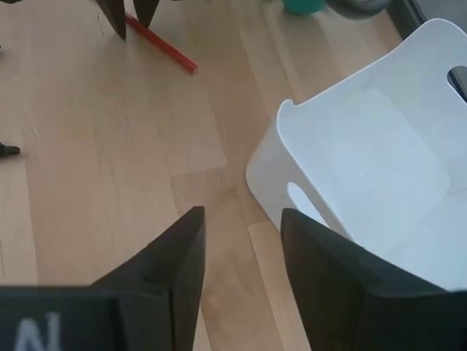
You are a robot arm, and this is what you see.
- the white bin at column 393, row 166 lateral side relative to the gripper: right
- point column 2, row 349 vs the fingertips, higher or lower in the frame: lower
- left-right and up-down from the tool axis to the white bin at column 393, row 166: 5.8 inches right; 1.4 inches down
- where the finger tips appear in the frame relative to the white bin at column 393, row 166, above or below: below
